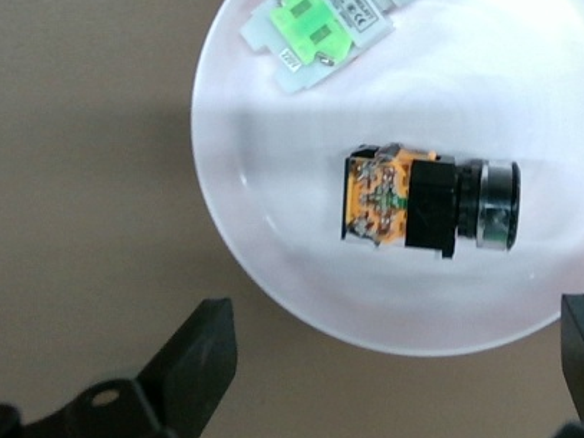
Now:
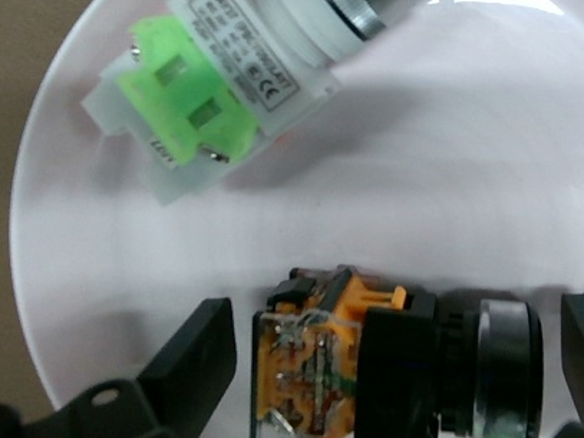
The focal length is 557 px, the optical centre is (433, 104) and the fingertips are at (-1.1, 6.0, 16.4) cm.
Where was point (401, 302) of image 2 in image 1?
[433, 157]
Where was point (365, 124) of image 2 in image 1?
[410, 49]
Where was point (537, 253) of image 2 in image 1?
[517, 135]
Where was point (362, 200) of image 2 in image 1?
[407, 98]
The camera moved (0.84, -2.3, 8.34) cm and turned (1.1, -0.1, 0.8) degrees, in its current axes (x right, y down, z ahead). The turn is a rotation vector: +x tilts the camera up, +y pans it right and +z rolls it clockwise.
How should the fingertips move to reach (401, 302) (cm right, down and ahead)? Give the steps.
In image 1: (433, 157)
Lens distortion: small
Without the rotation = (433, 157) rotated by (-1.1, 0.1, -0.8) degrees = (435, 168)
Parallax in y = 168 - 302 = -134 px
Pixels from centre = 168 - 104 = 64 px
Depth = (focal length × move down - pixels from centre × move ahead) / parallax = (557 × (-2.3) - 64 × 8.34) / (-134) = (-1281.1 - 533.76) / (-134) = -1814.86 / (-134) = 13.5 cm
Right of the camera = (x - centre x) × depth / focal length = (401 - 433) × 13.5 / 557 = -0.8 cm
Down from the camera = (y - centre y) × depth / focal length = (302 - 104) × 13.5 / 557 = 4.8 cm
From the fingertips = (right, down, depth) - fingertips = (-0.8, 4.8, 13.5) - (-1.1, 6.0, 16.4) = (0.3, -1.2, -2.9) cm
Between the fingers? maybe
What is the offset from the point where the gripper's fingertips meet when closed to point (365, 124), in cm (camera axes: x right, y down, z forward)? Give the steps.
In image 1: (410, 49)
Lens distortion: small
Without the rotation = (410, 49) rotated by (-1.1, 0.1, -0.8) degrees = (410, 60)
Parallax in y = 60 - 124 = -64 px
Pixels from centre = 60 - 104 = -44 px
Depth = (focal length × move down - pixels from centre × move ahead) / parallax = (557 × (-2.3) - (-44) × 8.34) / (-64) = (-1281.1 - (-366.96)) / (-64) = -914.14 / (-64) = 14.3 cm
Right of the camera = (x - centre x) × depth / focal length = (365 - 433) × 14.3 / 557 = -1.7 cm
Down from the camera = (y - centre y) × depth / focal length = (124 - 104) × 14.3 / 557 = 0.5 cm
From the fingertips = (right, down, depth) - fingertips = (-1.7, 0.5, 14.3) - (-1.1, 6.0, 16.4) = (-0.6, -5.5, -2.1) cm
Between the fingers? no
